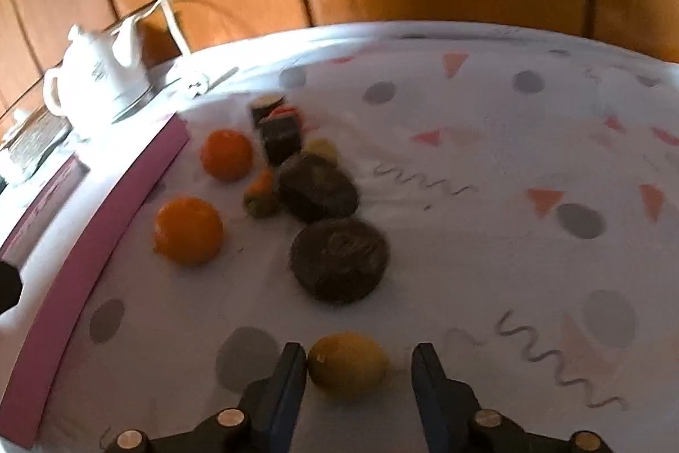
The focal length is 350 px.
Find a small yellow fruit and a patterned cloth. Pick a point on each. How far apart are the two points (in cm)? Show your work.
Small yellow fruit: pixel (348, 363), depth ≈ 11.0 cm
Patterned cloth: pixel (601, 249), depth ≈ 15.2 cm
Difference in the image plane ≈ 13.9 cm
Depth difference = 15.2 − 11.0 = 4.2 cm
Distance = √(difference in the image plane² + depth difference²) = √(13.9² + 4.2²) = 14.5 cm
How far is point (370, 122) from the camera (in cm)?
26.1
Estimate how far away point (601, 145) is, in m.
0.210
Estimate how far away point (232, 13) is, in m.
0.409
